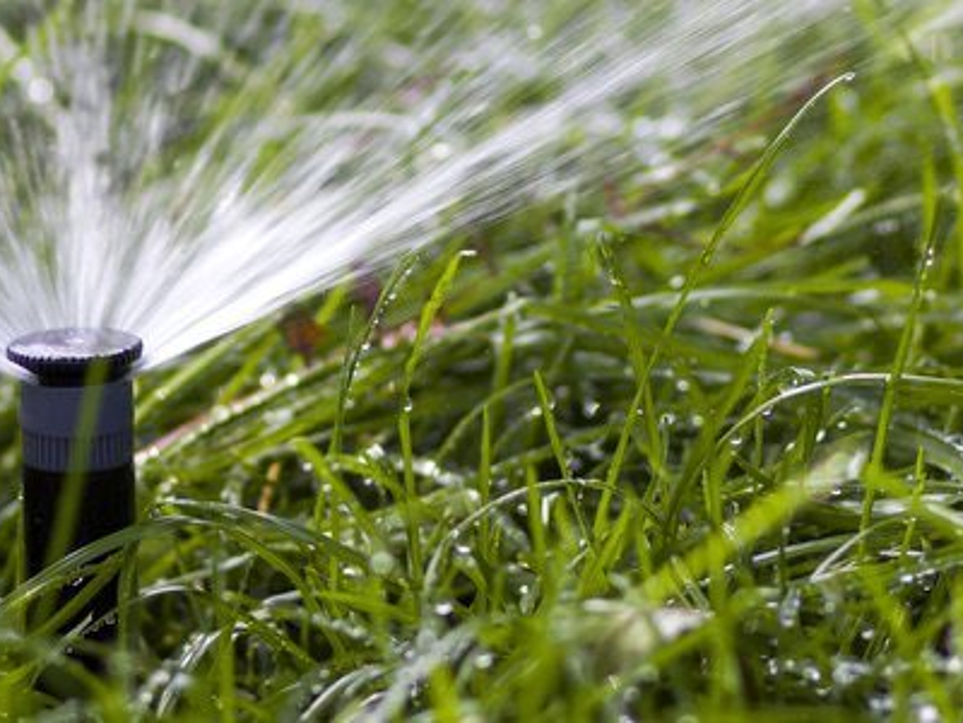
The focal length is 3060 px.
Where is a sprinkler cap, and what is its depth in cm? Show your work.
Pixel: (75, 355)
Edges: (6, 355), (138, 355)
Size in pixels = 138 - 6 = 132 px
Real size: about 2.9 cm
Depth = focal length * real size / size in pixels = 3060 * 2.9 / 132 = 67.2 cm
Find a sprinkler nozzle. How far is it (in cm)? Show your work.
Pixel: (75, 447)
Edges: (73, 622), (75, 328)
Size in pixels = sqrt((75 - 73)^2 + (622 - 328)^2) = 294 px
Real size: about 6.4 cm
Depth = focal length * real size / size in pixels = 3060 * 6.4 / 294 = 66.6 cm
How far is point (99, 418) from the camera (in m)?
0.667
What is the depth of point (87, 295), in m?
0.773
